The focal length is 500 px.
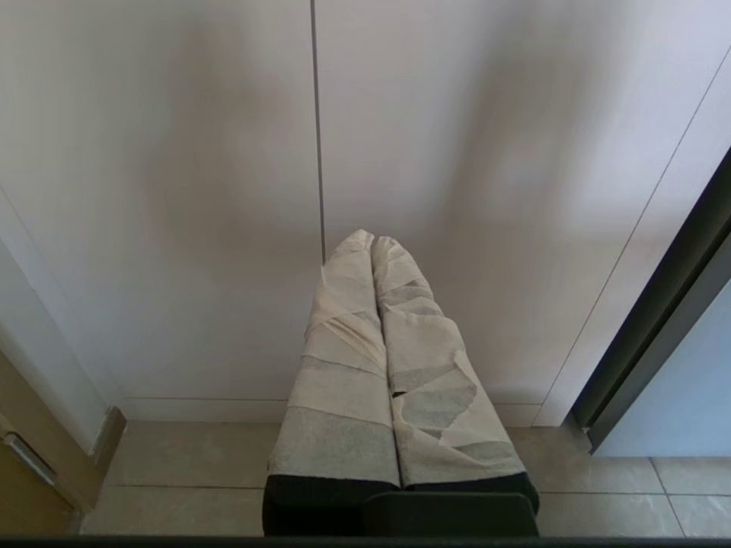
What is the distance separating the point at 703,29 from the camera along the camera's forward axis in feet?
1.843

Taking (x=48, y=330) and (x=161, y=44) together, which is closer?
(x=161, y=44)

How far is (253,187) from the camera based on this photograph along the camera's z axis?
663 millimetres

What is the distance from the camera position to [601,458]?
111.6 cm

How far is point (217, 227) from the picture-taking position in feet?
2.321

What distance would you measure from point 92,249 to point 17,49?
295 mm

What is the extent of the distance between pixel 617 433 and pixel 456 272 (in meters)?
0.547

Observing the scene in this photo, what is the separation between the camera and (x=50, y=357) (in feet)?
2.669

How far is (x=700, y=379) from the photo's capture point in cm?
89.1

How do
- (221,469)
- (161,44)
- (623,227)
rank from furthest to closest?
(221,469) > (623,227) > (161,44)

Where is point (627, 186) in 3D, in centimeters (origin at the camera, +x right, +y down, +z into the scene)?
(35.3, -11.9, 69.9)

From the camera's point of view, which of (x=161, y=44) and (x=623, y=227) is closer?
(x=161, y=44)

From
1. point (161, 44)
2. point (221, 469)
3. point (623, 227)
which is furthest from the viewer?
point (221, 469)

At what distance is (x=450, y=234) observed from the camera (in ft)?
2.422

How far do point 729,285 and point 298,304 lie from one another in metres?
0.629

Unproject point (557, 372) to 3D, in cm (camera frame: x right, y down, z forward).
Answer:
(37.8, 19.7, 101.0)

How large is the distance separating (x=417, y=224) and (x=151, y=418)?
77.2cm

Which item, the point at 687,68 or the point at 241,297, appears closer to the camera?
the point at 687,68

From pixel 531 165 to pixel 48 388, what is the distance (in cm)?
83.9

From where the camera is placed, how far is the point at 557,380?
40.63 inches

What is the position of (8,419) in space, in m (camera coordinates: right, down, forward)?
(-0.527, 0.216, 0.683)

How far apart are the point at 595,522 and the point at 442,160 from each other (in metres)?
0.831

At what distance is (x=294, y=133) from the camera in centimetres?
61.4
